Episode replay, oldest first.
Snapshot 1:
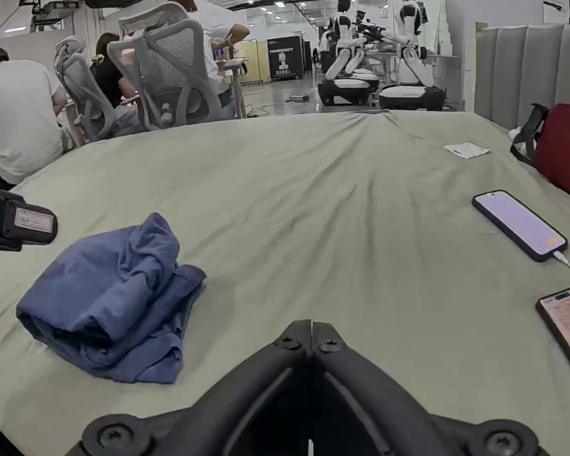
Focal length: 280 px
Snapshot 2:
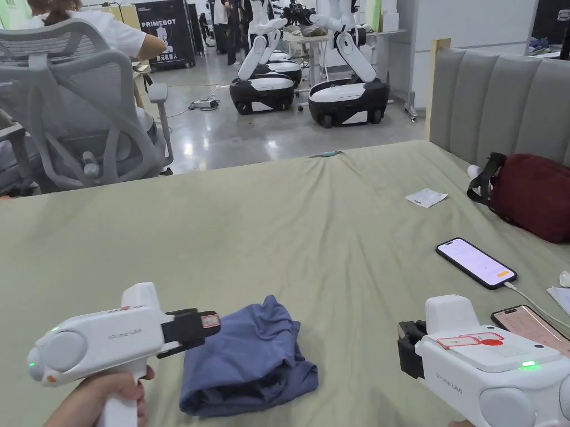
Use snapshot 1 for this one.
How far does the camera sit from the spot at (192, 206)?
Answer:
0.476 m.
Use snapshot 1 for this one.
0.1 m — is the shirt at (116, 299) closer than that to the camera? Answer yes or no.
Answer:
No.
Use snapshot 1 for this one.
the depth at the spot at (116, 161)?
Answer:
0.829 m.
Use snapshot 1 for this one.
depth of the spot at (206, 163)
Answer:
0.653 m.
